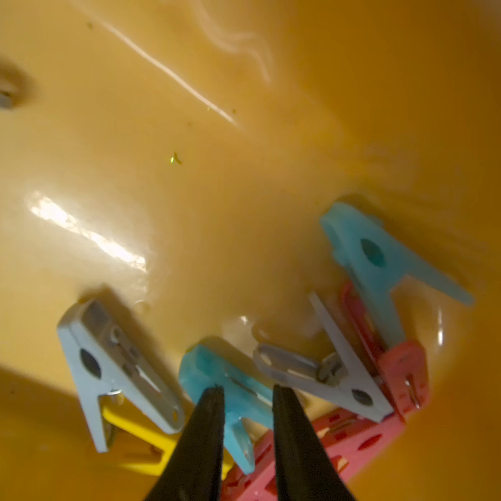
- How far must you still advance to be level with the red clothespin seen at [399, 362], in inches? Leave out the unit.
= 0.2
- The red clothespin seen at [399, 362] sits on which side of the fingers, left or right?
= right
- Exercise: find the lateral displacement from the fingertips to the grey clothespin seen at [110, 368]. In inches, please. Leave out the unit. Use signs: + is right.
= -1.7
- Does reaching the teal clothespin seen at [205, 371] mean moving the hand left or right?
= left
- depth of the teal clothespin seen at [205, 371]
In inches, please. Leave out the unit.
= 3.9
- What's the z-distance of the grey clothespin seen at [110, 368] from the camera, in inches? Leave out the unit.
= 3.5
